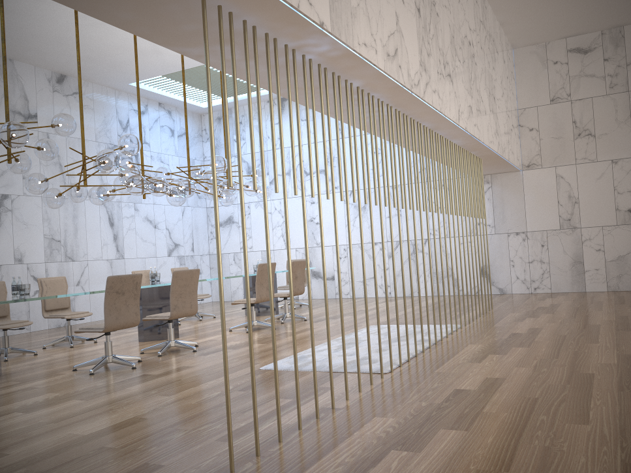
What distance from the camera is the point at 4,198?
10283 millimetres

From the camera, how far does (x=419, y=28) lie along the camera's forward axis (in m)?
5.65

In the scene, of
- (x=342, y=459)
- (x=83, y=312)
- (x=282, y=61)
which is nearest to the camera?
(x=342, y=459)

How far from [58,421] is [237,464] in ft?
5.97

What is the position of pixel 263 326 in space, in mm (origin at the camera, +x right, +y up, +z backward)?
(-775, -1354, -8697)

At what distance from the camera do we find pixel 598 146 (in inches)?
438

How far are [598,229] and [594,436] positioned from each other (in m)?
9.01

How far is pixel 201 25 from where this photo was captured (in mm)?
3503

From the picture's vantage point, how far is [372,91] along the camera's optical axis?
17.1 feet

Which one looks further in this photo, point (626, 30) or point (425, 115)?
point (626, 30)

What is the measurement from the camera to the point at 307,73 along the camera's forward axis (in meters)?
4.55

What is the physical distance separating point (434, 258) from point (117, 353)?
7454 millimetres

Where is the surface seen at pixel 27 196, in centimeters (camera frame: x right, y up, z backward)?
(-531, 73, -1068)

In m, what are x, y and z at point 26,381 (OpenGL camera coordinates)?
(-2.87, -1.44, -5.74)

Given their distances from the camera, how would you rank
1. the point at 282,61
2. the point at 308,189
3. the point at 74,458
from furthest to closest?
the point at 308,189 → the point at 282,61 → the point at 74,458

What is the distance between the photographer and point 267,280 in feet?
28.6

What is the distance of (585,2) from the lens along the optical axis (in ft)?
31.9

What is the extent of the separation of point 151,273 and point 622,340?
241 inches

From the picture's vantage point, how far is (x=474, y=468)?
278 centimetres

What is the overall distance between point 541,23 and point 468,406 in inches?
352

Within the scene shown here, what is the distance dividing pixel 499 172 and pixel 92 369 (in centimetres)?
887

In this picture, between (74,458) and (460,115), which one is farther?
(460,115)
